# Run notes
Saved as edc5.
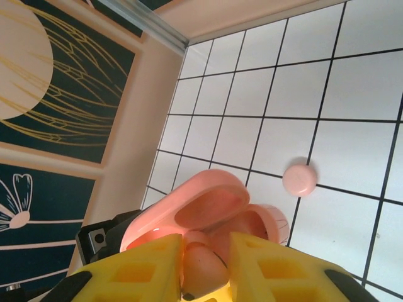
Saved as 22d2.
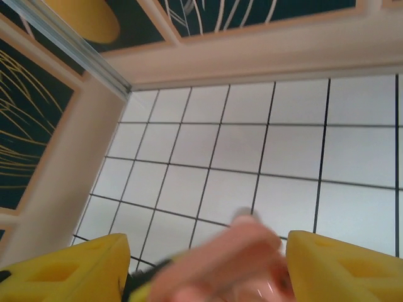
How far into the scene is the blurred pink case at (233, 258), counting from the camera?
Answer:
9.3 centimetres
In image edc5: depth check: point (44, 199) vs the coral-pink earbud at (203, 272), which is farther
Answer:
Point (44, 199)
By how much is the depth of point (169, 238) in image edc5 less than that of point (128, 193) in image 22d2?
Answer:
47.5 centimetres
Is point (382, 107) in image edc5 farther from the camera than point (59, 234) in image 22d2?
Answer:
No
